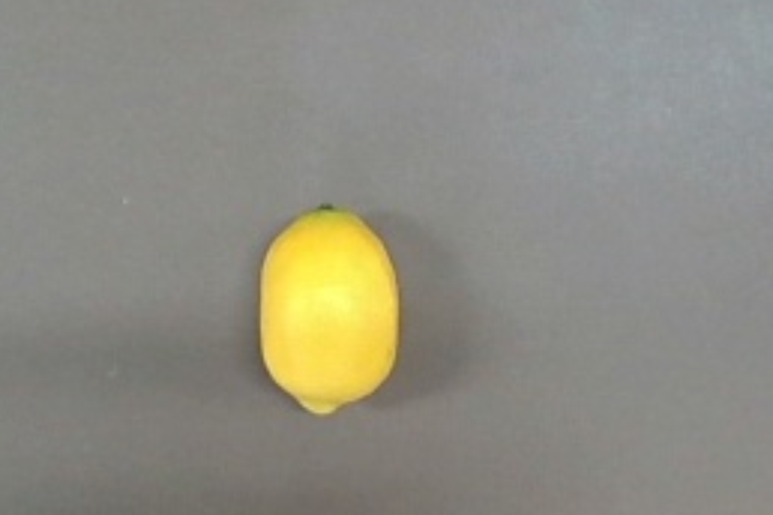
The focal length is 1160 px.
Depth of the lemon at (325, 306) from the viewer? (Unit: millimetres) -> Approx. 489mm.
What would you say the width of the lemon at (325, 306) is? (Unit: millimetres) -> Approx. 60mm.
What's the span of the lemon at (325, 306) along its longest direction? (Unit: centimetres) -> Approx. 9.1cm.
